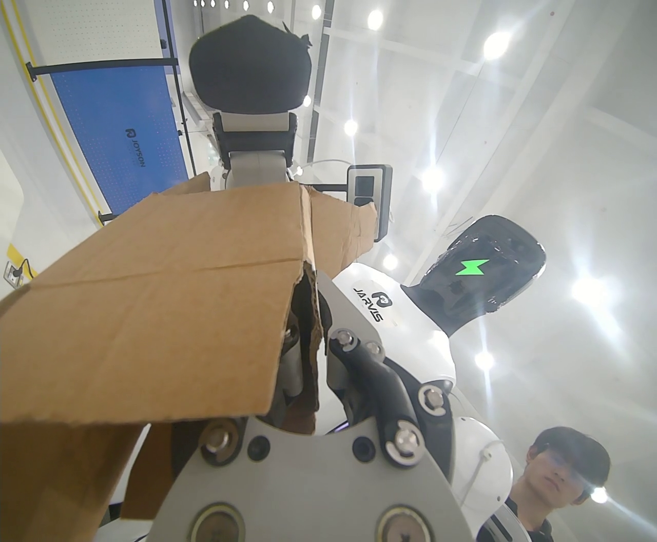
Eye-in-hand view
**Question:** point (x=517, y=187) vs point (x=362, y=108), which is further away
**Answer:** point (x=362, y=108)

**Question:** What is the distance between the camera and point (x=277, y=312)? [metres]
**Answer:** 0.07

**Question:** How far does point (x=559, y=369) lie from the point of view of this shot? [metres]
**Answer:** 2.71

